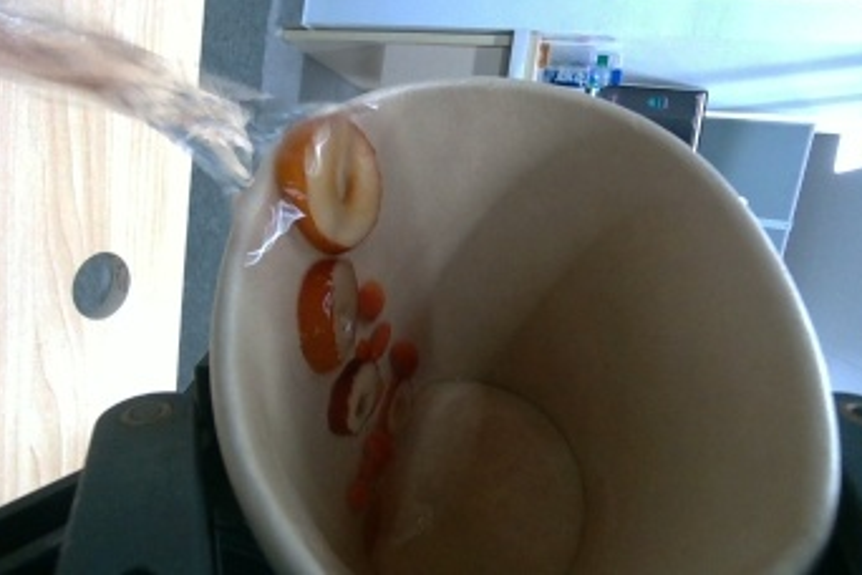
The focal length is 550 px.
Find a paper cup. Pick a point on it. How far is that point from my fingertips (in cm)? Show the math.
Where the fingertips would meet: pixel (467, 304), depth ≈ 11.2 cm
Paper cup: pixel (646, 324), depth ≈ 9.4 cm
Forward = object depth − fingertip depth = 9.4 − 11.2 = -1.8 cm
Right of the fingertips ≈ 2.9 cm
Down from the fingertips ≈ 0.2 cm
Distance = √(forward² + right² + down²) = √((-1.8)² + 2.9² + 0.2²) = 3.4 cm
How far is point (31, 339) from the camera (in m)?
0.35
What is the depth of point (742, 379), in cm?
7.6
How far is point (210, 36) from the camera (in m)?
1.30
